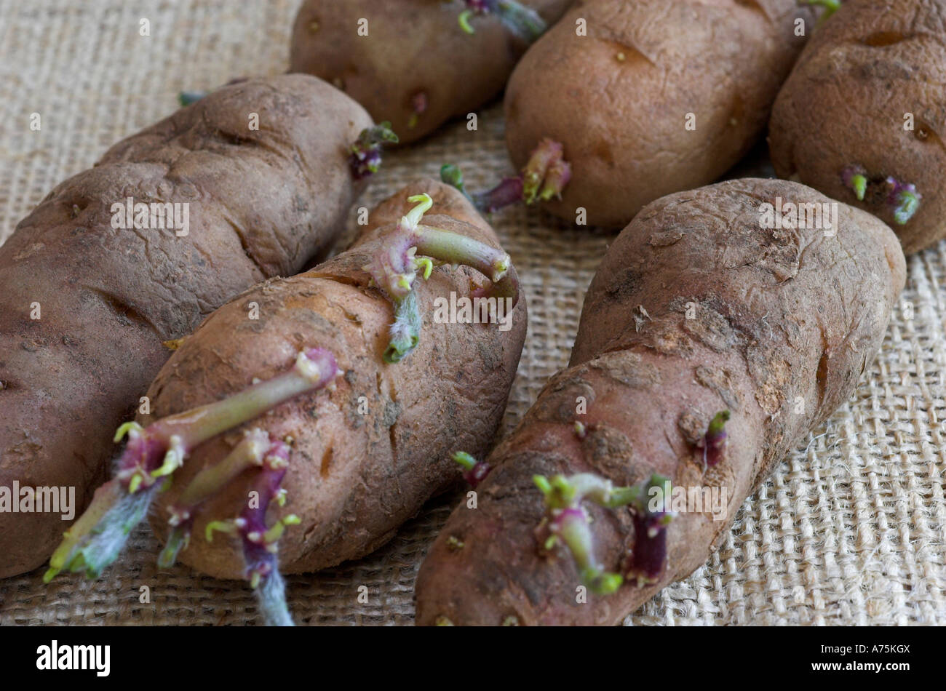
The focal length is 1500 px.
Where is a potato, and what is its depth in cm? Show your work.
Position in the image: (662, 398)
Opposite edges: (462, 621), (851, 209)
Size in pixels = sqrt((851 - 462)^2 + (621 - 209)^2) = 567 px
Physical size: about 9.5 cm
Depth = focal length * physical size / size in pixels = 1500 * 9.5 / 567 = 25.1 cm
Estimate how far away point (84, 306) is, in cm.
26.5
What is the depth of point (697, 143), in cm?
31.3
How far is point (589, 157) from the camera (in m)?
0.313
